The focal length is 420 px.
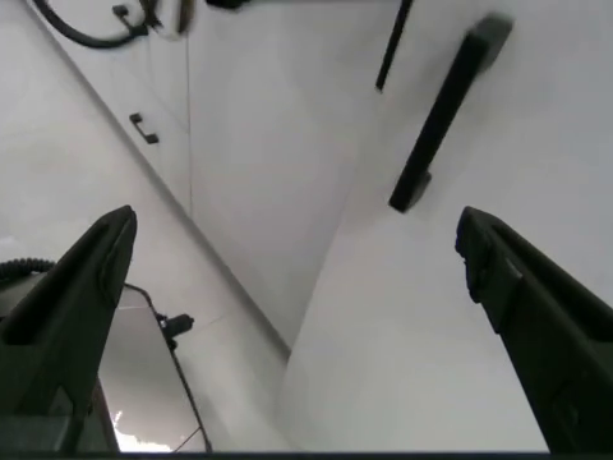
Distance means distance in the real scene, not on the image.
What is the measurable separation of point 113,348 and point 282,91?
1.242ft

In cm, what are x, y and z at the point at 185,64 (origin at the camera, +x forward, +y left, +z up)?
(62.4, 18.9, 25.7)

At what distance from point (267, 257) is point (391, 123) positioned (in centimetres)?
35.2

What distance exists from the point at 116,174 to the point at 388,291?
0.85 m

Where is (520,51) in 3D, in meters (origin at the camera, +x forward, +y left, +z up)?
(0.248, -0.122, 0.103)

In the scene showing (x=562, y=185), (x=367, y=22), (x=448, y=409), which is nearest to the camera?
(x=562, y=185)

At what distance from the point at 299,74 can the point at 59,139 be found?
37.83 inches

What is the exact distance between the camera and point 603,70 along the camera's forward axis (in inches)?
8.69

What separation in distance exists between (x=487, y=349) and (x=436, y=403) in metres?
0.11

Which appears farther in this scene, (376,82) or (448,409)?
(448,409)

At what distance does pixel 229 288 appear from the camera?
0.84m

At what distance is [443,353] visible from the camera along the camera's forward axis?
393 mm

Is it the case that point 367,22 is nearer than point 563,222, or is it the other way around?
point 563,222

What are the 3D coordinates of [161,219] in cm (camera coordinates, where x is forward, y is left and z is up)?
(94.0, 34.3, 2.5)

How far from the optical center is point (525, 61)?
24.8cm

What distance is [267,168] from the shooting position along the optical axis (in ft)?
1.76

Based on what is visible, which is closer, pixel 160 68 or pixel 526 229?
pixel 526 229

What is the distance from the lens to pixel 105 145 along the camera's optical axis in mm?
1077

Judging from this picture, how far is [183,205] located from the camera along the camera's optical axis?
0.91m

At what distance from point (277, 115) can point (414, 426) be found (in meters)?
0.38

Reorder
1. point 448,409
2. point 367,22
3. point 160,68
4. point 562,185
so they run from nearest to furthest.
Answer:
1. point 562,185
2. point 367,22
3. point 448,409
4. point 160,68

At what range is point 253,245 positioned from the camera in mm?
673

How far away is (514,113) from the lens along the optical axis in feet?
0.87
